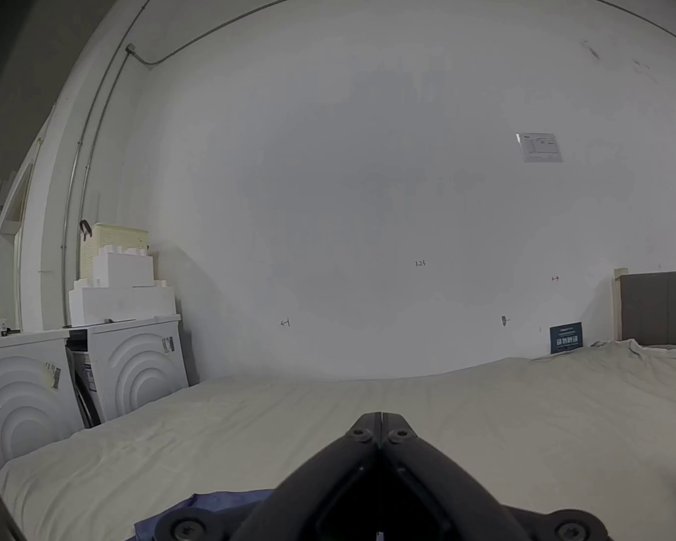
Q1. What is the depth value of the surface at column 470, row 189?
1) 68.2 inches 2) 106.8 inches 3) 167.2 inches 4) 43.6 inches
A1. 4

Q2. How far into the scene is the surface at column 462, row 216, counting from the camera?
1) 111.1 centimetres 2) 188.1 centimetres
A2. 1

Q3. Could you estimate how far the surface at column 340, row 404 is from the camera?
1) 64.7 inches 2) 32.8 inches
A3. 2

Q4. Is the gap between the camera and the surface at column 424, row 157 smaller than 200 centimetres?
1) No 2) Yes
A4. 2

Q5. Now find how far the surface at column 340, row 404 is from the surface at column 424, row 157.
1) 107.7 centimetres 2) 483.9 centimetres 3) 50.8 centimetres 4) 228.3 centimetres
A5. 1

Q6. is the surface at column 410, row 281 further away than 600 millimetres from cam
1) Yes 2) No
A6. 1

